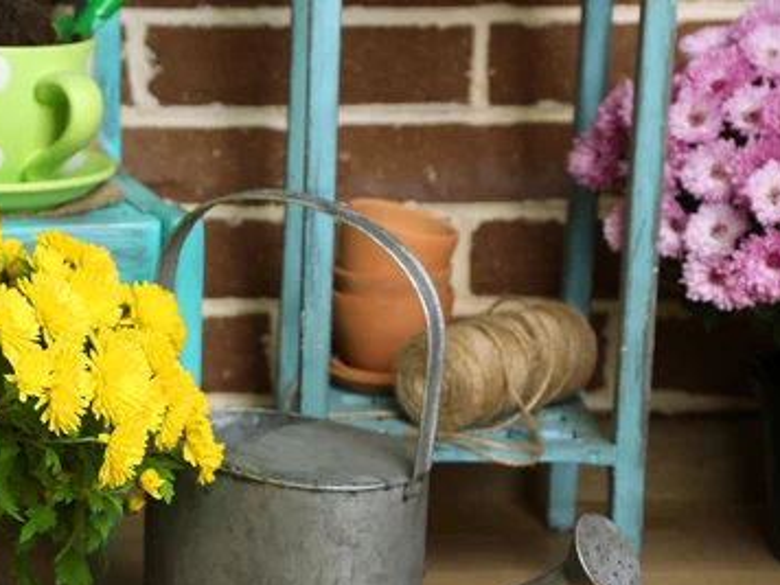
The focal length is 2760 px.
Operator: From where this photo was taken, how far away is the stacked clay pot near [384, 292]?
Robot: Around 1.99 meters
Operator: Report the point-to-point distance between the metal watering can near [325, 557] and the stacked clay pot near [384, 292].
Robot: Around 0.34 meters
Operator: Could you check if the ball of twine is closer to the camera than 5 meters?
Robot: Yes
